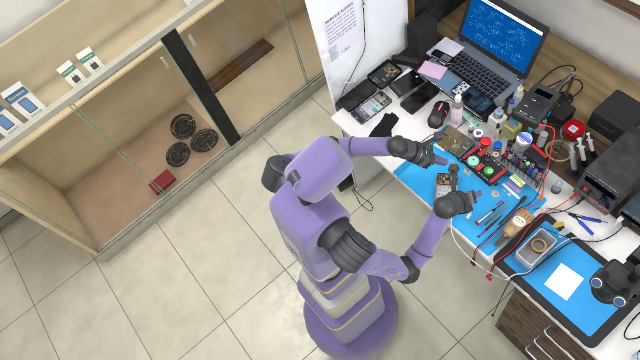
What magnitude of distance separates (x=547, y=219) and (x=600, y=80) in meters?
0.617

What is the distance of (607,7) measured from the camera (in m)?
1.700

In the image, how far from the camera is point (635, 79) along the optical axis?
1.802m

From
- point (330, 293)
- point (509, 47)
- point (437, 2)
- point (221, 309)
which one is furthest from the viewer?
point (221, 309)

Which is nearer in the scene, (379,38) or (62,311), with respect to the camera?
(379,38)

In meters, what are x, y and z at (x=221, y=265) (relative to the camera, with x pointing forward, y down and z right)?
(2.607, 0.454, -0.522)

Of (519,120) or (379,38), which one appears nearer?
(519,120)

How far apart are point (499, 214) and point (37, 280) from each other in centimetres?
251.1

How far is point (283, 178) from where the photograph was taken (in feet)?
4.523

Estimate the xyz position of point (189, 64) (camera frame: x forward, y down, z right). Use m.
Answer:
(2.274, -0.534, -0.604)

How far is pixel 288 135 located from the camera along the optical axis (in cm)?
292.2

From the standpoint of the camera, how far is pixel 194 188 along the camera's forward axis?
2.843 m

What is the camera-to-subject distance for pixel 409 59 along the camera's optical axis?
6.502 feet

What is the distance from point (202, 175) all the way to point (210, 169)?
5.7 cm

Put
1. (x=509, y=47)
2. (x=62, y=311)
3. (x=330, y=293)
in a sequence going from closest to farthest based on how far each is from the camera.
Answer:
1. (x=330, y=293)
2. (x=509, y=47)
3. (x=62, y=311)

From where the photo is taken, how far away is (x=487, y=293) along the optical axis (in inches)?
90.06

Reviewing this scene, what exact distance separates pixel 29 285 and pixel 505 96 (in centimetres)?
266.9

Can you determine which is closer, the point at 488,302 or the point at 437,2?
the point at 437,2

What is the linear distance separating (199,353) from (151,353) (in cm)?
25.5

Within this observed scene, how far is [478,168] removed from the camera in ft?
5.613

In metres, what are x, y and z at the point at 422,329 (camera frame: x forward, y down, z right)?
(2.266, 0.689, 0.473)

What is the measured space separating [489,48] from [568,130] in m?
0.447

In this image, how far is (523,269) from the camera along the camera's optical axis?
1537 mm
